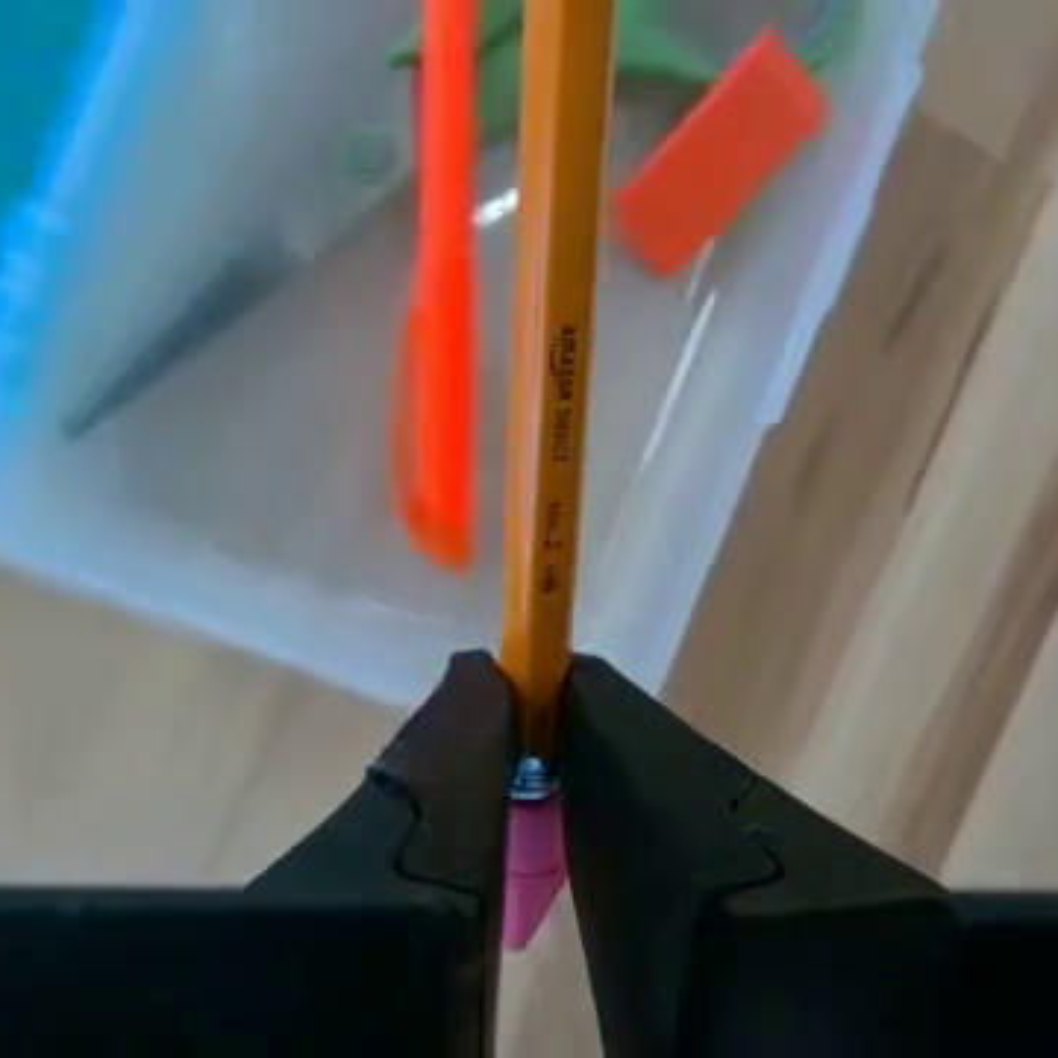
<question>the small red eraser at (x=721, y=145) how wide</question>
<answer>2.1 cm.</answer>
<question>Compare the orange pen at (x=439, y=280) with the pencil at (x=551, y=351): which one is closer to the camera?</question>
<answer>The pencil.</answer>
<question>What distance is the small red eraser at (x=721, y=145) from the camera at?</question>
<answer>19.1 cm.</answer>
